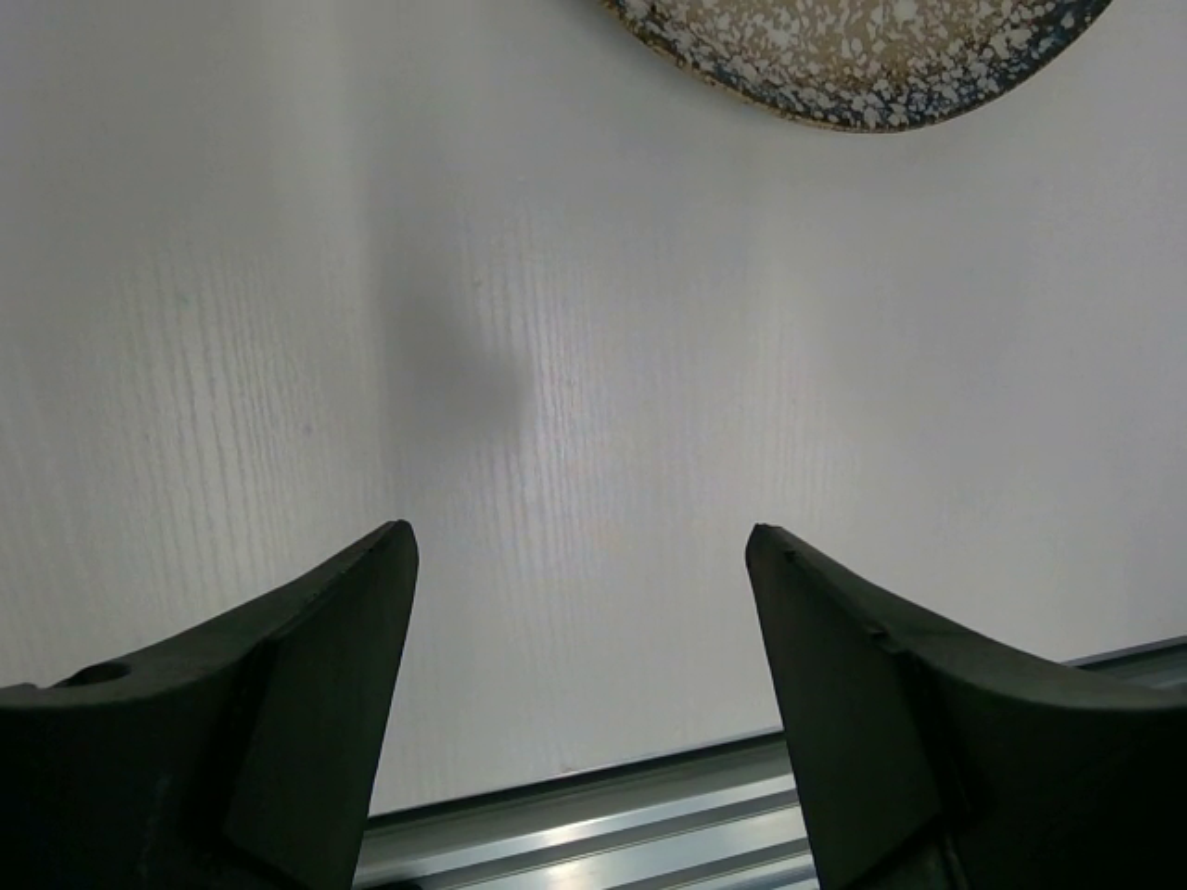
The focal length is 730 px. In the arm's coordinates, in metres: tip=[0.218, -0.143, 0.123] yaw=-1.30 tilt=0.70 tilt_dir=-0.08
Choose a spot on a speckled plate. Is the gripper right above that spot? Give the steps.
Speckled plate: pixel (863, 65)
Going straight down, the gripper lands at: (499, 440)
Error right in the picture ≈ 0.127 m
Error up in the picture ≈ 0.131 m
Picture right, in the arm's axes = (cos(yaw), sin(yaw)) = (cos(-1.30), sin(-1.30)) = (0.267, -0.964)
Picture up, in the arm's axes = (-sin(yaw), cos(yaw)) = (0.964, 0.267)
Move = error right × picture right + error up × picture up = 0.127 × (0.267, -0.964) + 0.131 × (0.964, 0.267) = (0.160, -0.087) m
Target = tip + move = (0.218, -0.143) + (0.160, -0.087) = (0.378, -0.230) m
Distance to move = √(0.160² + (-0.087)²) = 0.182 m
Lined up (within 0.02 m)? 0.182 ≥ 0.02, so no
